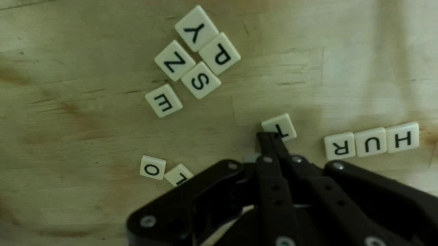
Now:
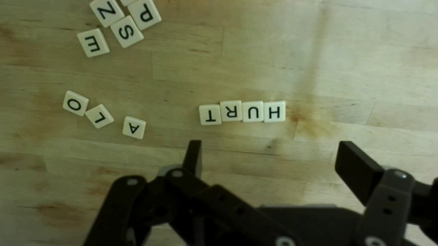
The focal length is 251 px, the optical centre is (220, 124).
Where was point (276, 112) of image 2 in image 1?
[406, 138]
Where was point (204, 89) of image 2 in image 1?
[301, 126]
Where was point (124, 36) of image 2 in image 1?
[198, 86]
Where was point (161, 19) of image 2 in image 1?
[240, 56]
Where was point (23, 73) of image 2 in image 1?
[94, 146]
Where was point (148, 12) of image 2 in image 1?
[224, 53]
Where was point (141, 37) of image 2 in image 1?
[219, 82]
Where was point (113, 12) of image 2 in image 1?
[183, 62]
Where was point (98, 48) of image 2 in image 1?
[169, 106]
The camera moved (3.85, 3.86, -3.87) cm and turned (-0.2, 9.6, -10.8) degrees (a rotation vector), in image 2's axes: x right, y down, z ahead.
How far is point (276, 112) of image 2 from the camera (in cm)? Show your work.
In image 1: (406, 138)
Lens distortion: small
With the camera's turn undone = (406, 138) rotated by (0.2, -9.6, 10.8) degrees = (343, 163)
Parallax in x = 343 - 276 = 67 px
Pixels from centre = 343 - 220 = 123 px
Depth = (focal length × move right - pixels from centre × move ahead) / parallax = (251 × 3.85 - 123 × (-3.87)) / 67 = (966.35 - (-476.01)) / 67 = 1442.36 / 67 = 21.5 cm
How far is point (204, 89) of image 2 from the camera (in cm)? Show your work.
In image 1: (301, 126)
Lens distortion: small
With the camera's turn undone = (301, 126) rotated by (0.2, -9.6, 10.8) degrees = (255, 136)
Parallax in x = 255 - 204 = 51 px
Pixels from centre = 255 - 220 = 35 px
Depth = (focal length × move right - pixels from centre × move ahead) / parallax = (251 × 3.85 - 35 × (-3.87)) / 51 = (966.35 - (-135.45)) / 51 = 1101.8 / 51 = 21.6 cm
